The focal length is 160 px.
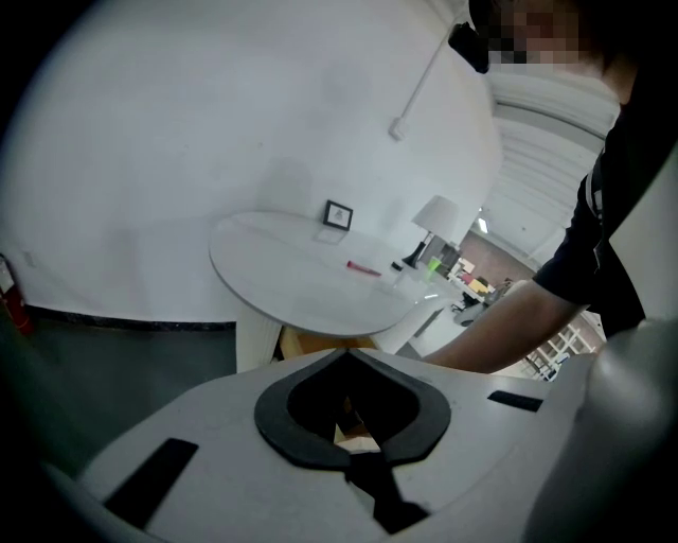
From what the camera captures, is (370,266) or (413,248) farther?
(413,248)

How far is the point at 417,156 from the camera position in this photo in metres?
0.775

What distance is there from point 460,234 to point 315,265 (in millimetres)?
2188

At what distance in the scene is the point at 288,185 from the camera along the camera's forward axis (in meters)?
0.573

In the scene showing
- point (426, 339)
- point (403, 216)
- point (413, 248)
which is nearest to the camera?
point (403, 216)

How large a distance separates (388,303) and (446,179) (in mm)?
1257

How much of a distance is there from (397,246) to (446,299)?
0.649 m

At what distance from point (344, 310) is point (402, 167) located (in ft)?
2.929

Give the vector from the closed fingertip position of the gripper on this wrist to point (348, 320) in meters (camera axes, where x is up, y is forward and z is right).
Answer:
(-0.024, 0.137, 0.000)

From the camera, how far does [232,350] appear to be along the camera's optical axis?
730 millimetres

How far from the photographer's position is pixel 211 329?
2.390 ft

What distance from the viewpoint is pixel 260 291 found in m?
0.214

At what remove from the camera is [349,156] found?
617 mm

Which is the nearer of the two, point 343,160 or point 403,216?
point 343,160

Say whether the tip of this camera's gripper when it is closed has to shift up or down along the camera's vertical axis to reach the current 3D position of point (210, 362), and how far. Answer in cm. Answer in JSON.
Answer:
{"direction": "down", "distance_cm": 40.7}

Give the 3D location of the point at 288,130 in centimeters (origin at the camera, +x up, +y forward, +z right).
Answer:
(50.8, 44.9, -19.5)

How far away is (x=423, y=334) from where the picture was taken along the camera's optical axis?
2.156 m

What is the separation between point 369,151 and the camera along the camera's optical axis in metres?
0.639

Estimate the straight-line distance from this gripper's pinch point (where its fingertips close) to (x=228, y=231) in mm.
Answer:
354

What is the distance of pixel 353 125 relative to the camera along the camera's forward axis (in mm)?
535

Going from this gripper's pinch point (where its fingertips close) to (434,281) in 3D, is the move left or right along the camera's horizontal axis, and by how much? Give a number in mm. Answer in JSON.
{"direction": "right", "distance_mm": 468}

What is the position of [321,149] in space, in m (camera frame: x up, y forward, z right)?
(0.494, 0.547, -0.086)

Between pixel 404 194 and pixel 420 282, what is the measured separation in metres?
0.604

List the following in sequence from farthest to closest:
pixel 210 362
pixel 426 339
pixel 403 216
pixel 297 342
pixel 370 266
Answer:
pixel 426 339 → pixel 403 216 → pixel 210 362 → pixel 370 266 → pixel 297 342

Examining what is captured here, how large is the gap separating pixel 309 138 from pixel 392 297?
635 millimetres

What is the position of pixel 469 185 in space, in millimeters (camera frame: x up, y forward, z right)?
(876, 1245, 1275)

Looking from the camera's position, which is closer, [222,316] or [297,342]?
[297,342]
